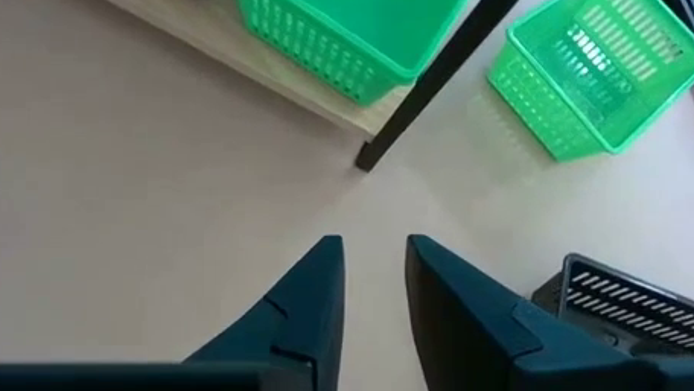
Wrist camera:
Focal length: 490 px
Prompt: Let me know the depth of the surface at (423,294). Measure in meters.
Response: 0.093

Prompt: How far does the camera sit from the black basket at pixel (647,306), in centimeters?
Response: 31.6

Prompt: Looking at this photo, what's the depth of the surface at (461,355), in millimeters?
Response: 76

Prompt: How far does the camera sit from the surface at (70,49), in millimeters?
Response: 305

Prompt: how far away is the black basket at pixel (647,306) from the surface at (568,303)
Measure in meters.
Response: 0.046

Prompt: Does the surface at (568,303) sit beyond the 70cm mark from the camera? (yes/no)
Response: No.

